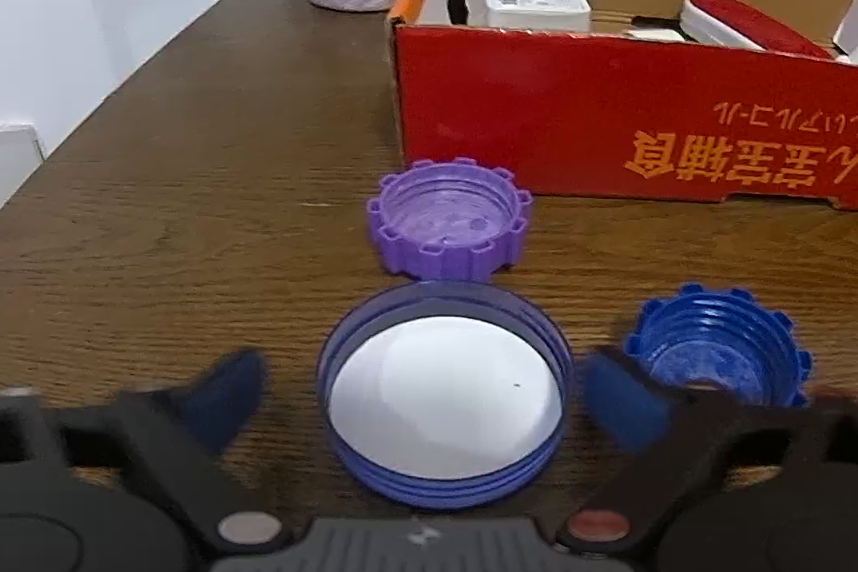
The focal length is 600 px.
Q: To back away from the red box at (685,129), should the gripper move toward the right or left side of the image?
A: left
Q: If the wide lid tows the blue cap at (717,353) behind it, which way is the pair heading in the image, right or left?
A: left
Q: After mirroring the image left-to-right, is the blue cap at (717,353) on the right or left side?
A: left
